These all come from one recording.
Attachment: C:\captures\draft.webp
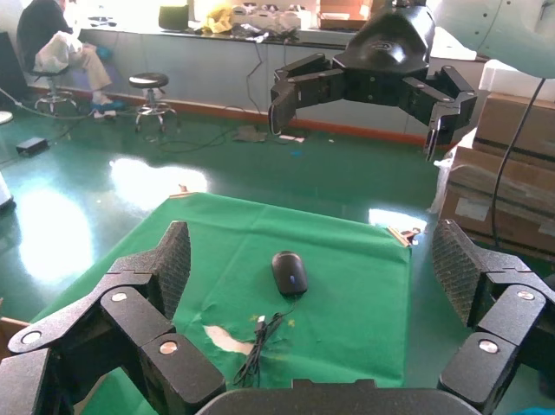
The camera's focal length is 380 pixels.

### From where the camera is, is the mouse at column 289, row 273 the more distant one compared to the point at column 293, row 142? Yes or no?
no

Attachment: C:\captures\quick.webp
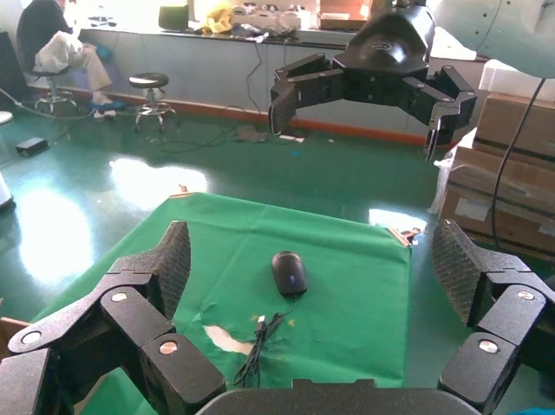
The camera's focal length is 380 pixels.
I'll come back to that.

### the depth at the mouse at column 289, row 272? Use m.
about 0.67 meters

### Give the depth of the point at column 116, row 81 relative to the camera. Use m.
about 3.69 meters

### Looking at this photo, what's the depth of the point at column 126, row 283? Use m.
about 0.11 meters

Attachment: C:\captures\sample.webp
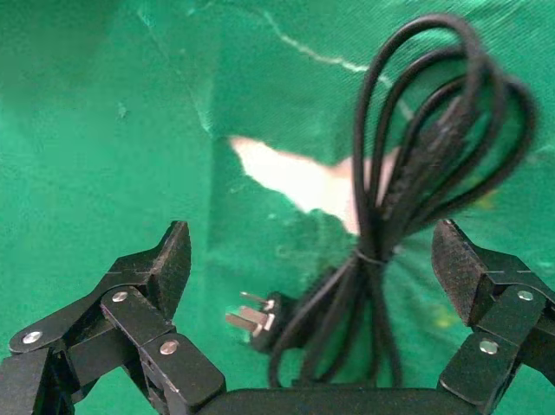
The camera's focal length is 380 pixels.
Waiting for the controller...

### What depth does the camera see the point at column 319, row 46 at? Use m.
about 0.18 meters

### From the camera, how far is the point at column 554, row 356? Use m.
about 0.10 meters

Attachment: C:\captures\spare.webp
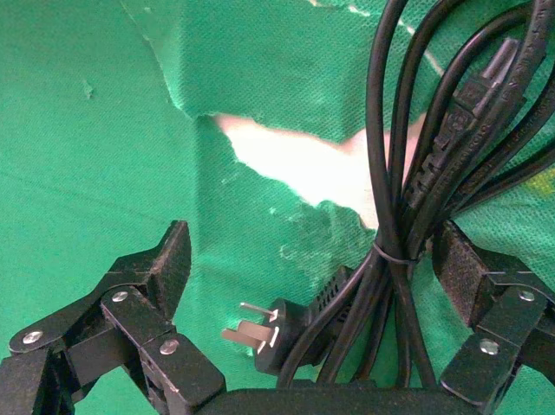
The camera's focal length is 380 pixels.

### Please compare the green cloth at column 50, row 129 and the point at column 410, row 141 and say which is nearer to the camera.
the point at column 410, row 141

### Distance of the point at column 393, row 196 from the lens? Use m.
about 0.14 meters

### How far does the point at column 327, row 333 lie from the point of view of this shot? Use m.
about 0.16 meters

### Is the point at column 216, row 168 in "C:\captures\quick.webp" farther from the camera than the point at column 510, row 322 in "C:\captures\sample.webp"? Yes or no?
yes

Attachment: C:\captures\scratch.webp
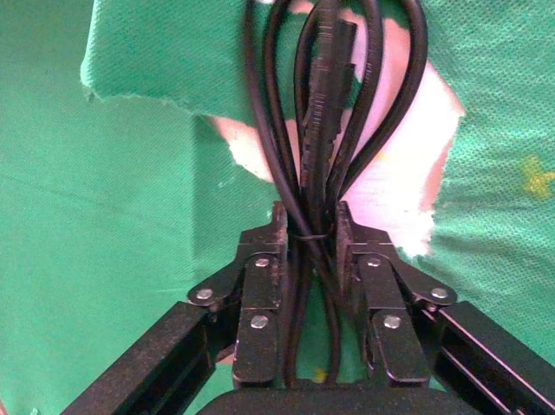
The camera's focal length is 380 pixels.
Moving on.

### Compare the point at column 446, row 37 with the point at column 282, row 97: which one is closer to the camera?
the point at column 446, row 37

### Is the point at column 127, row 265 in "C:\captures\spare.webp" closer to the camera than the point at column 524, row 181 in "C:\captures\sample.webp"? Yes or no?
yes

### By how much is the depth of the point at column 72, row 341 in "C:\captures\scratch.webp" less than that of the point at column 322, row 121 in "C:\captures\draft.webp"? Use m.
2.89 meters

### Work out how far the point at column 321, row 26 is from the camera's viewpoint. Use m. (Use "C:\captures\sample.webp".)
about 0.18 meters

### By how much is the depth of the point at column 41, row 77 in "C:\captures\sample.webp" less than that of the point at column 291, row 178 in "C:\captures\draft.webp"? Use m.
2.25 meters

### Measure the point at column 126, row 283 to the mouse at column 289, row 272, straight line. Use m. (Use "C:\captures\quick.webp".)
about 0.57 meters

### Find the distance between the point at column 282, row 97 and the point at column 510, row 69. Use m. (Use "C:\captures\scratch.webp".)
about 0.08 meters

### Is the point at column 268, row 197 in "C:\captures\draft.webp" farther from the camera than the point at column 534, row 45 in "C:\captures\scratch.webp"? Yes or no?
yes

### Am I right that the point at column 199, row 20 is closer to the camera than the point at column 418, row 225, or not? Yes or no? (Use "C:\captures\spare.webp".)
no

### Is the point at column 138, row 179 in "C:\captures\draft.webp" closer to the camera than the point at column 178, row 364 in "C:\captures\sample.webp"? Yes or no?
no

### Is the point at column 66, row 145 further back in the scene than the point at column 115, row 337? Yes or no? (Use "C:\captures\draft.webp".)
yes

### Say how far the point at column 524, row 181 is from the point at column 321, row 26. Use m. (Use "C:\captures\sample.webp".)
about 0.12 meters

